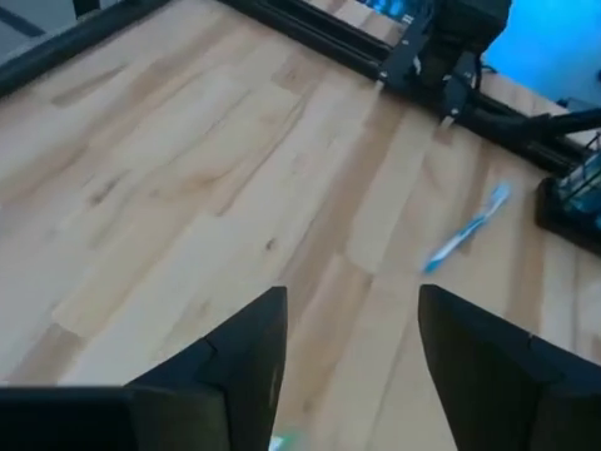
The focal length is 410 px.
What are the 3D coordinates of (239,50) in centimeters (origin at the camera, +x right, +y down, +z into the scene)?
(-8.0, -23.1, 54.2)

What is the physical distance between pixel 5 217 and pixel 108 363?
155 mm

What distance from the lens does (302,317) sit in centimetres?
35.2

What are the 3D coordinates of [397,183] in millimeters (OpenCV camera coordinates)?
(114, -49, 471)

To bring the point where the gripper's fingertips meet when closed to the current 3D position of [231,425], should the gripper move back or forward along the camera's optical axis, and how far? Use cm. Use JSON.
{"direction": "back", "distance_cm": 5.0}

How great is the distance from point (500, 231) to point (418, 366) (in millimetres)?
211

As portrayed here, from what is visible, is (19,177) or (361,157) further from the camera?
(361,157)

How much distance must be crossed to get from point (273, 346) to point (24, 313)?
0.30 m

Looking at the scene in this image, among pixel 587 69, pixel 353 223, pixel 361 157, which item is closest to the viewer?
pixel 353 223

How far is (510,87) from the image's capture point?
0.66 meters

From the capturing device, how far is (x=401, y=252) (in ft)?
1.36

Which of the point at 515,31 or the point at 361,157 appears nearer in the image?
the point at 361,157

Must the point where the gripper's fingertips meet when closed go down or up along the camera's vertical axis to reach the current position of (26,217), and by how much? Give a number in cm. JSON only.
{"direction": "up", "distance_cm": 2.7}

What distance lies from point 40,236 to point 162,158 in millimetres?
128

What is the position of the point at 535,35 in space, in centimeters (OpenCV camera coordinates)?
(159.5, -128.9, 266.5)

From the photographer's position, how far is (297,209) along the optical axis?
0.42 metres

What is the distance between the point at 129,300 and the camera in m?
0.33

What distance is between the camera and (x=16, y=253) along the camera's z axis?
1.076ft

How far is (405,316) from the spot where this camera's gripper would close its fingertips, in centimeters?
28.6

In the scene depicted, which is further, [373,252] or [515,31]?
[515,31]

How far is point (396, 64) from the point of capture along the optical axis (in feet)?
1.85

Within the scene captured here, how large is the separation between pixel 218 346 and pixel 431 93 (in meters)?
0.55

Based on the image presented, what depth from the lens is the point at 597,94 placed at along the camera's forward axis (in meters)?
2.39

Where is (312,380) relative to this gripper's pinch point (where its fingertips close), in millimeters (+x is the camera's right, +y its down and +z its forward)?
(-6, 104, 215)

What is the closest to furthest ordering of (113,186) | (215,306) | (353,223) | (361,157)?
(215,306) → (113,186) → (353,223) → (361,157)

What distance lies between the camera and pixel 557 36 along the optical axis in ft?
8.98

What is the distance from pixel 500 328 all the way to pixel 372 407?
27.7 cm
